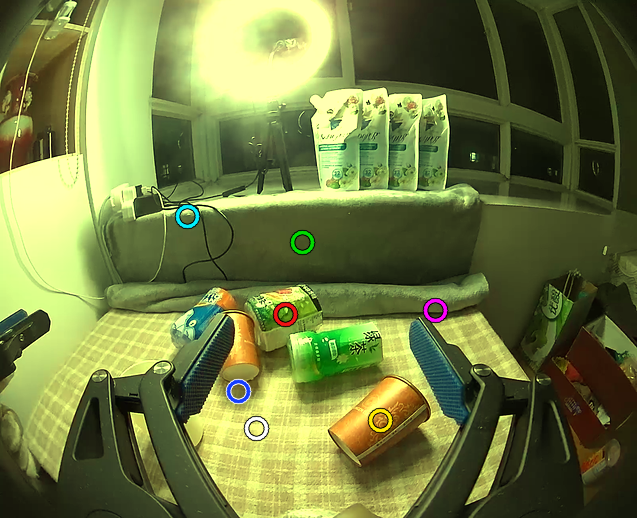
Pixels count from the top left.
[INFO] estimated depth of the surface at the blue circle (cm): 27.8
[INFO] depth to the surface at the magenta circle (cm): 38.8
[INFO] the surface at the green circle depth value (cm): 42.6
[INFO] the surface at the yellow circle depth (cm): 17.7
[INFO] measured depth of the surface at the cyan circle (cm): 41.8
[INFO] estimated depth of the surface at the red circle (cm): 32.9
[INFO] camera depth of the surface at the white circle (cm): 22.5
